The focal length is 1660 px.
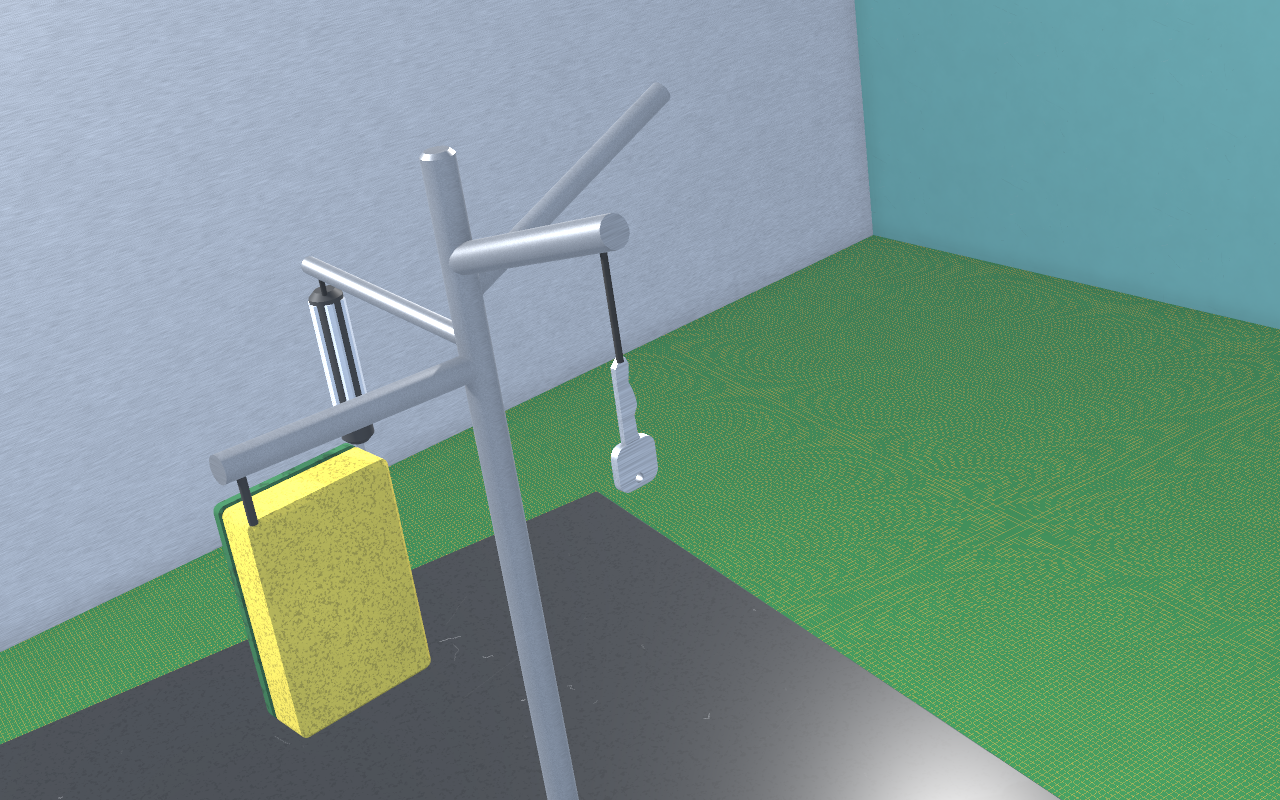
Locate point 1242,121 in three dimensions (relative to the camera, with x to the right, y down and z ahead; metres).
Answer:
(1.175, -0.543, 3.234)

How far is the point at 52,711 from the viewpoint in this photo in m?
2.698

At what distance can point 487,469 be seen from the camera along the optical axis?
69.2cm

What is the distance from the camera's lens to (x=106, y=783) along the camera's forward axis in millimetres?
1023

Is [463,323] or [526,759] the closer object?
[463,323]

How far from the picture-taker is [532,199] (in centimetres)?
340.7

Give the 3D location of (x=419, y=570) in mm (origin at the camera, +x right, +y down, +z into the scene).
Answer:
(-160, 124, 1206)

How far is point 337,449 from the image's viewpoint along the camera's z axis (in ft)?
2.195

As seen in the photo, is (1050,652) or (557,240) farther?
(1050,652)

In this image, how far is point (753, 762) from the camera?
957mm

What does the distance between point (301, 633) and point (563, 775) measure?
6.69 inches

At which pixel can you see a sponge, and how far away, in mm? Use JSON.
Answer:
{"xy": [325, 587], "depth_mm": 650}

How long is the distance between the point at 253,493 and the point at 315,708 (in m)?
0.090

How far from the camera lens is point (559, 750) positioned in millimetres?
754

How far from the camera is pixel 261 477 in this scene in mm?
3148

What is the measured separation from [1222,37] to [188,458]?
2.117 m

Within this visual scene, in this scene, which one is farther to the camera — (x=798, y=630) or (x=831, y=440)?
(x=831, y=440)

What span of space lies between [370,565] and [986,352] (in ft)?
9.511
